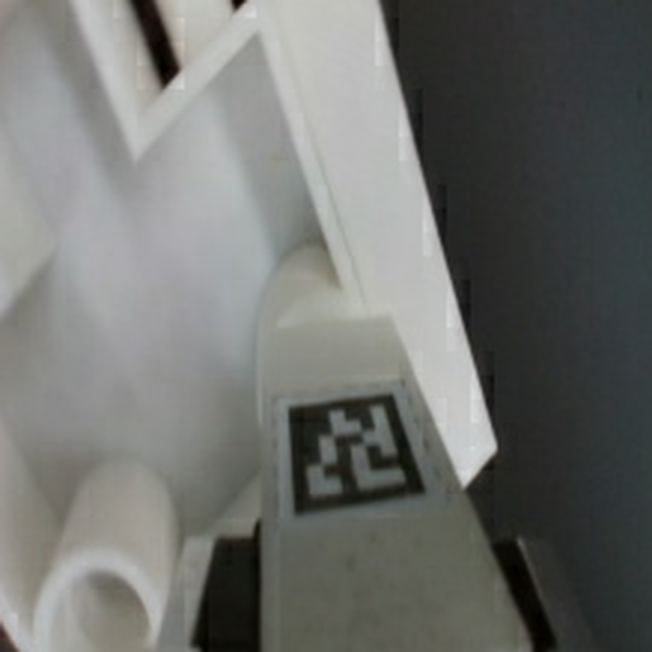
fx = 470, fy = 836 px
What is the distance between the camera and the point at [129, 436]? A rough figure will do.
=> 144 mm
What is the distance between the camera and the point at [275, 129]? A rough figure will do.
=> 133 mm
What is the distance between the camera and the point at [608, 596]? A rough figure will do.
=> 190 mm
